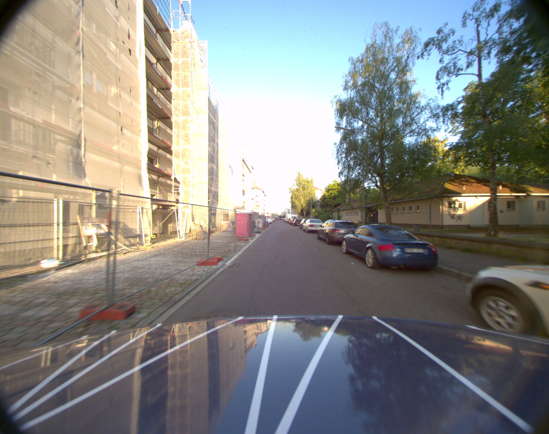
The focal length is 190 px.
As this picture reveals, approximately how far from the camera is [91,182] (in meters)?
7.50

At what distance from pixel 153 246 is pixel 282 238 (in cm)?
908

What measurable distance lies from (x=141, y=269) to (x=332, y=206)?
5520cm

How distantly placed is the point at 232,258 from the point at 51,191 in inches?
241

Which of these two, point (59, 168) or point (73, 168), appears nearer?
point (59, 168)

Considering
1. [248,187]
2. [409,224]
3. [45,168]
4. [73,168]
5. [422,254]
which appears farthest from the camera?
[248,187]

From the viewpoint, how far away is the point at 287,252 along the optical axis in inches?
369

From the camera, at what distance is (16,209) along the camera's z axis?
650 centimetres

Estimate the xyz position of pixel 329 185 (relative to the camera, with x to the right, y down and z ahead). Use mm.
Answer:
(16787, -10363, 59917)

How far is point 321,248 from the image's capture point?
1048 centimetres

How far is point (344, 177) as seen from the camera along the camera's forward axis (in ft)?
60.9

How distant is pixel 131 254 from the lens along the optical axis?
8245 mm

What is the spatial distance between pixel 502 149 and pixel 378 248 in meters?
10.3

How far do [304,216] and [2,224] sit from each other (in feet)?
236

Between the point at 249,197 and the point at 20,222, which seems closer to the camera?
the point at 20,222

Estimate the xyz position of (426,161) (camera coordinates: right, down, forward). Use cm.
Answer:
(1053, -403, 1347)

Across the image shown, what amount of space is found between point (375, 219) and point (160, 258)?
1401 inches

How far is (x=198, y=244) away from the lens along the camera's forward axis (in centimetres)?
1195

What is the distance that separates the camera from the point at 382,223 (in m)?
28.3

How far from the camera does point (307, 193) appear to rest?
6184 cm

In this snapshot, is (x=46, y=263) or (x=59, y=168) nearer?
(x=46, y=263)

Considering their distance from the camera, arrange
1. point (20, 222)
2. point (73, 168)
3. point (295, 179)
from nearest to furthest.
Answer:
point (20, 222) < point (73, 168) < point (295, 179)

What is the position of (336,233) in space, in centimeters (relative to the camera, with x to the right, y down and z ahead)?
(322, 77, 1027)
